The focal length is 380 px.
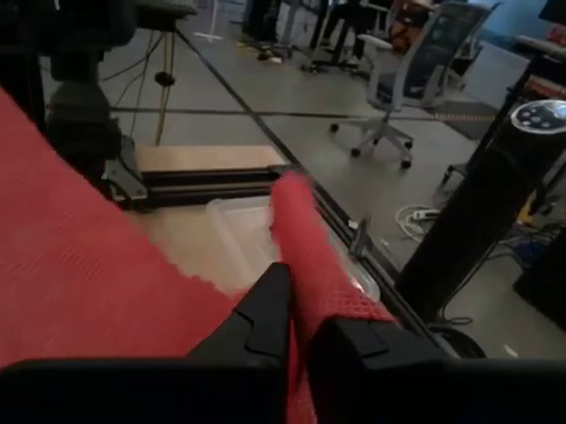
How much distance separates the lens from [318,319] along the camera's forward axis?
0.082 m

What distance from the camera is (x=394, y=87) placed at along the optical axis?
263.9 centimetres

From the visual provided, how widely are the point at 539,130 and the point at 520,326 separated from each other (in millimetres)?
1403

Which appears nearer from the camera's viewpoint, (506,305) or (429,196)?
(506,305)

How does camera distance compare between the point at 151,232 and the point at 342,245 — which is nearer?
the point at 151,232

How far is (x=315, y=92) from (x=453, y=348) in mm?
2879

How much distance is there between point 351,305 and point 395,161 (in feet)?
10.119

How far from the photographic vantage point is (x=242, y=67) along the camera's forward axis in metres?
3.942

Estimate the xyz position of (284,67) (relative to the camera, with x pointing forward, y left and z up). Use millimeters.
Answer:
(4297, -12, 1613)

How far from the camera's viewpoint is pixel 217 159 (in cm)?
73.9

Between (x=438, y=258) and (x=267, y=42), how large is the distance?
14.114ft

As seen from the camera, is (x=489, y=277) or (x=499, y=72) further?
(x=499, y=72)

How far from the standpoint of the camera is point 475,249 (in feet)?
3.238

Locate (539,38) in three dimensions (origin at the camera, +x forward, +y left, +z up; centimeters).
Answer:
(246.5, -157.8, 107.4)

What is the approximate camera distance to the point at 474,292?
197.5 centimetres

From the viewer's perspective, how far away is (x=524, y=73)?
104.60 inches

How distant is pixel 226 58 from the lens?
406.6 centimetres

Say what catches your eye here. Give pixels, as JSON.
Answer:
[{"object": "wide band", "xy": [7, 237]}]
